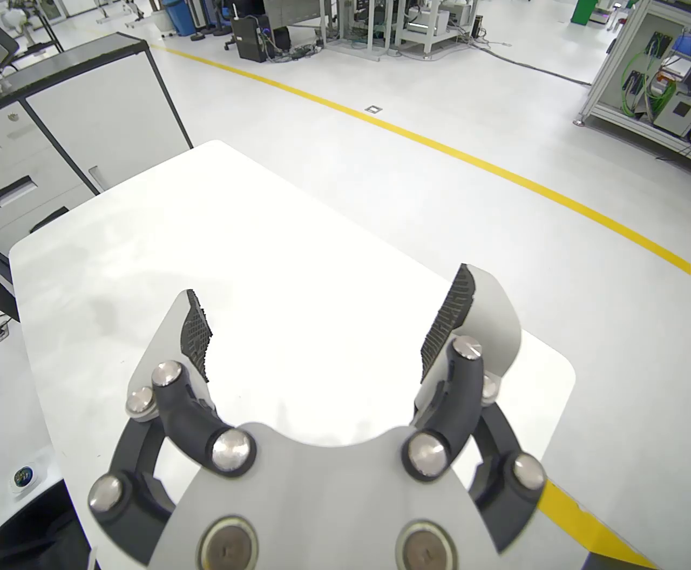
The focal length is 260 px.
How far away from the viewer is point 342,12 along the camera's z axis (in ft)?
11.174

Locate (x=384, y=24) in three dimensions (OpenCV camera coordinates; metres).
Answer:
(0.705, -3.304, 3.097)

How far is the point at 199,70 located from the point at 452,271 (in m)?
4.016

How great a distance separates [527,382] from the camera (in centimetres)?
34.2

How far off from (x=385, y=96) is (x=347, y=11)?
2.367 metres

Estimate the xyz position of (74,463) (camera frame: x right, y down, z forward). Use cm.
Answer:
(-33.8, 24.3, 31.9)

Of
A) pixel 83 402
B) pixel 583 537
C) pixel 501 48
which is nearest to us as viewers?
pixel 83 402

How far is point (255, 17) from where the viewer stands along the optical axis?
2856mm

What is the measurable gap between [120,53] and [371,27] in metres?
3.341

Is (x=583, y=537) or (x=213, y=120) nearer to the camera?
(x=583, y=537)

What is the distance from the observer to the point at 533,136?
186.5 cm

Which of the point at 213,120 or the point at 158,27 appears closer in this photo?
the point at 213,120

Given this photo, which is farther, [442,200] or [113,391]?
[442,200]

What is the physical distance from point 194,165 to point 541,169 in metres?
2.083

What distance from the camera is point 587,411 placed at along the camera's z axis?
2.874ft

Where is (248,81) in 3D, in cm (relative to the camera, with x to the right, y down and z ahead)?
(-93.8, -226.4, 283.9)

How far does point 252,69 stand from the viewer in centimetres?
304.6

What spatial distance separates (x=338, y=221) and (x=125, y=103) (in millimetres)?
801

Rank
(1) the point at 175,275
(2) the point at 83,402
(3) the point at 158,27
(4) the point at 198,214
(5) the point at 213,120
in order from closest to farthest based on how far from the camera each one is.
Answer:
(2) the point at 83,402 < (1) the point at 175,275 < (4) the point at 198,214 < (5) the point at 213,120 < (3) the point at 158,27

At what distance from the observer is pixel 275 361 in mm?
383

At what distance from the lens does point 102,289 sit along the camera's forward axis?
18.73 inches

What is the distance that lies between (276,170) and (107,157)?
1137 millimetres

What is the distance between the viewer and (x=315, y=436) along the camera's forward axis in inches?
12.79
